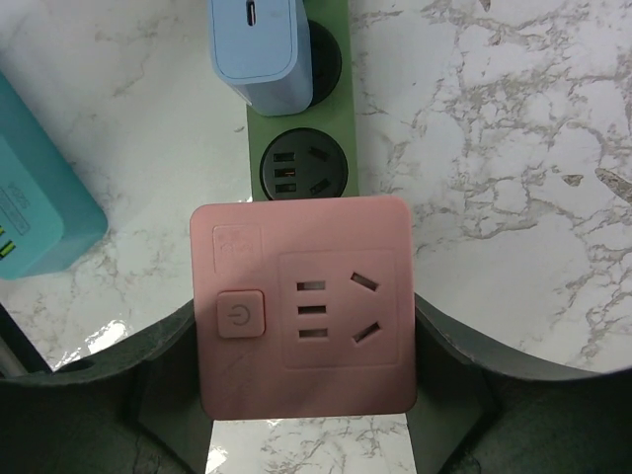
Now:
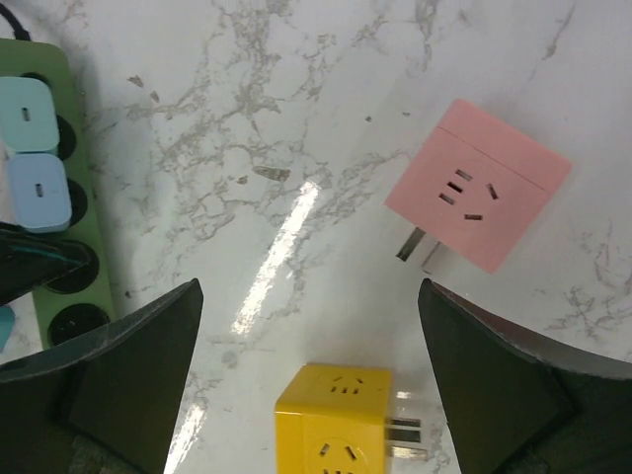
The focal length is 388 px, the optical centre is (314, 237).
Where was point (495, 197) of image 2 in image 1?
out of view
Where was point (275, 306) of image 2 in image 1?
hidden
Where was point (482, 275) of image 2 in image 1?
out of view
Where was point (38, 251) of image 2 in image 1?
moved
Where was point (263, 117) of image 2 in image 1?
out of view
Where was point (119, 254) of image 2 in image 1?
hidden
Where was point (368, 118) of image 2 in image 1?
out of view
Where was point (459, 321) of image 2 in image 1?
on the gripper
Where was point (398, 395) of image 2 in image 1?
out of view
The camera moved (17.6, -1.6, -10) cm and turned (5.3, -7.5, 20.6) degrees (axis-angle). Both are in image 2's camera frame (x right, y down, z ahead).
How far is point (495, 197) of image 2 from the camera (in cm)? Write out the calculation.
Same point in image 1: out of view, so can't triangulate
Depth: about 17.0 cm
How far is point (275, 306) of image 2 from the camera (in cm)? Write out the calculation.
Same point in image 1: hidden, so can't triangulate
Depth: about 26.4 cm
